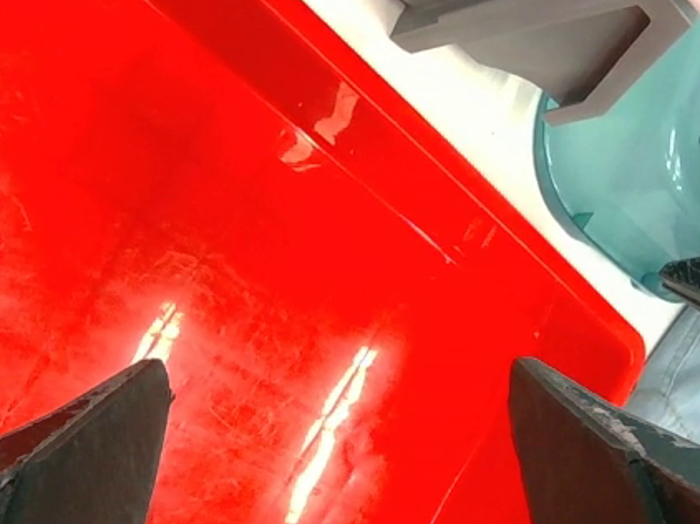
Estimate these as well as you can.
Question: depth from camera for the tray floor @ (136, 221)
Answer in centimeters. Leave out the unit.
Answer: 31.6

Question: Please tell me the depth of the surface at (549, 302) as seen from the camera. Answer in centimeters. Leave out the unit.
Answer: 40.9

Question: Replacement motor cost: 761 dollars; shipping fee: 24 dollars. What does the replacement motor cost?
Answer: 761 dollars

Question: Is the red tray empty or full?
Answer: The part of the red tray in view is empty.

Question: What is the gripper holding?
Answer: Nothing

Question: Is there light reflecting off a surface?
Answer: Yes, bright light is reflecting off a surface.

